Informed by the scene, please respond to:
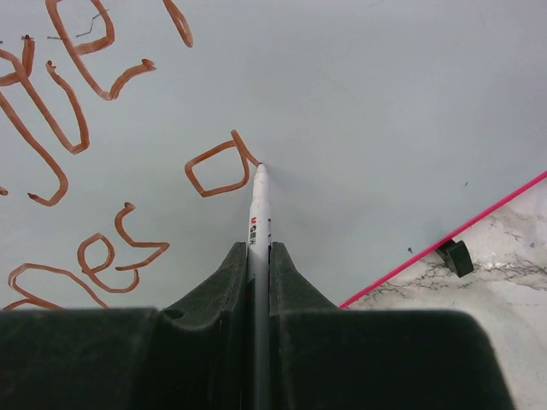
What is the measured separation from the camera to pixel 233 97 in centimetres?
16.0

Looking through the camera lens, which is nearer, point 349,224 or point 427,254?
point 349,224

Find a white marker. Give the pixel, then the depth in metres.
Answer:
[258,200], 0.157 metres

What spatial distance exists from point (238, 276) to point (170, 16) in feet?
0.36

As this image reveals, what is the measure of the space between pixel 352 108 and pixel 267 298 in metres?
0.13

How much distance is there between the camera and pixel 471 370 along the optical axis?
3.2cm

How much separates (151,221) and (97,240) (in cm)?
3.1

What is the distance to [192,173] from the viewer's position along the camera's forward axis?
0.18 meters

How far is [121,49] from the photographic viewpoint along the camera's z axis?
138 millimetres

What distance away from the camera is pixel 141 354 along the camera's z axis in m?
0.03

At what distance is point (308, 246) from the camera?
22.6cm

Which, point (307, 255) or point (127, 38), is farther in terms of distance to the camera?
point (307, 255)

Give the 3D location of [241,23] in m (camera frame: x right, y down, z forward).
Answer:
(-0.015, -0.079, 0.143)

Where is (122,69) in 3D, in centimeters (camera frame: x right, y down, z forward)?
(-6.5, -5.9, 14.2)

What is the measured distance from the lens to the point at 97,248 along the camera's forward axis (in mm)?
185

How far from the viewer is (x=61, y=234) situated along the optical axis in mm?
176

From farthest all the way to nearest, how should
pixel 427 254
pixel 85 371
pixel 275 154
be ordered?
1. pixel 427 254
2. pixel 275 154
3. pixel 85 371

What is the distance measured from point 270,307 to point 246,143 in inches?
4.41
